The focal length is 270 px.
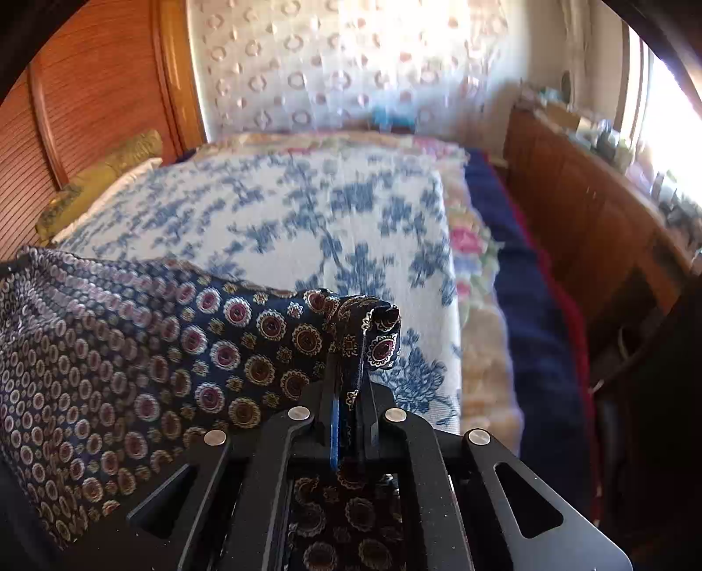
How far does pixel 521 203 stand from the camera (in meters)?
1.392

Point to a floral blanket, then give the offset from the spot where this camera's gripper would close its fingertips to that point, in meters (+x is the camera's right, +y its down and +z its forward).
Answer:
(478, 263), offset (0.309, -0.100, 0.438)

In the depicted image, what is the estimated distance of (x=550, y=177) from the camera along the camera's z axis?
1038 millimetres

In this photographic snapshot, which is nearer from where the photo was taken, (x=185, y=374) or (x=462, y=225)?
(x=185, y=374)

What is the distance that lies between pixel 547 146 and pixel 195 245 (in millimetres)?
1685

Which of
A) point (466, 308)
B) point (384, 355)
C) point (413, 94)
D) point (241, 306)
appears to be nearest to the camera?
point (384, 355)

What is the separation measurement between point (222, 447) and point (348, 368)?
51mm

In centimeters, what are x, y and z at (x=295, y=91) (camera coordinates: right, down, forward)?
(-35.1, -146.2, 155.8)

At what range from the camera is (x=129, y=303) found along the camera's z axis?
14.4 cm

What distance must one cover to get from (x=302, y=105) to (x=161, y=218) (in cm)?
189.6

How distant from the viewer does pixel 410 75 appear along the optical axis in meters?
1.370

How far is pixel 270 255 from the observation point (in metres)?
0.201

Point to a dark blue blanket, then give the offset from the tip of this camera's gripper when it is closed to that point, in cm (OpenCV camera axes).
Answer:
(535, 307), offset (40.1, -0.1, 33.4)

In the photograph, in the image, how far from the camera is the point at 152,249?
0.218 meters

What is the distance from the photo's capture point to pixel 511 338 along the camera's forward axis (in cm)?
42.0

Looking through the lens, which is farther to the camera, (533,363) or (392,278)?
(533,363)

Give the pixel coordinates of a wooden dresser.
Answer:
(592, 211)

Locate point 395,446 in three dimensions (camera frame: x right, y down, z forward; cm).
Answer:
(1.5, 4.5, 6.7)

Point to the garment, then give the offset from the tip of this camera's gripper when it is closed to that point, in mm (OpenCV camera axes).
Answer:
(131,374), offset (-128, 13, -11)

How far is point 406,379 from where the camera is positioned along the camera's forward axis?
13.0cm

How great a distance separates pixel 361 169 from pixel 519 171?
172.2 cm
